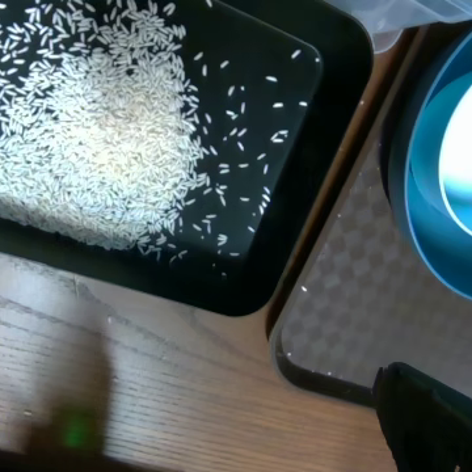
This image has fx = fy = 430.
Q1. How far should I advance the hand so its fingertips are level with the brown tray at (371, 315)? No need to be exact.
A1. 8 in

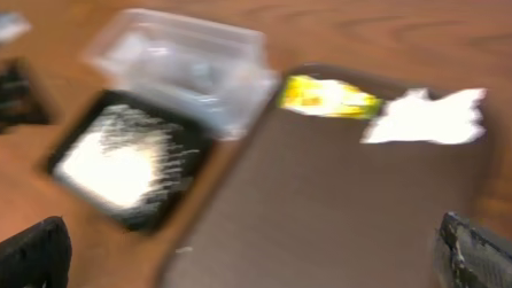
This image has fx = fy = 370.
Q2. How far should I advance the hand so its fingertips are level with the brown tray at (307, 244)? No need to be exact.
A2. 10 in

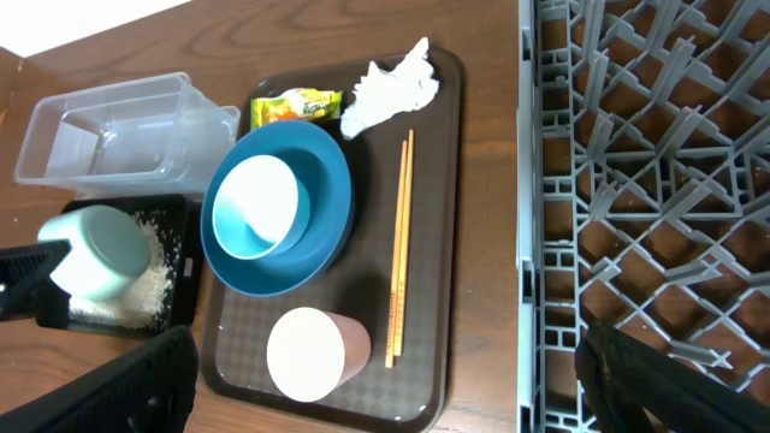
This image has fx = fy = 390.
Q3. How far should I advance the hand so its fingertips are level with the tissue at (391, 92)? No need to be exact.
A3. 15 in

